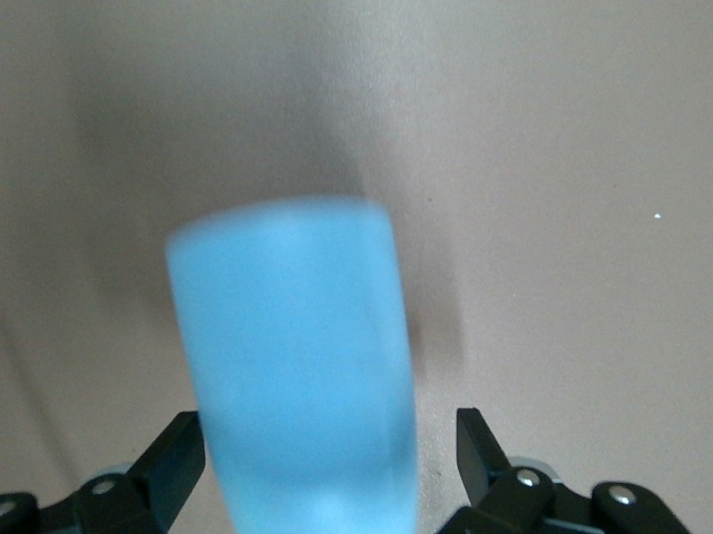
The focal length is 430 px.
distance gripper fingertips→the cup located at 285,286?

74 mm

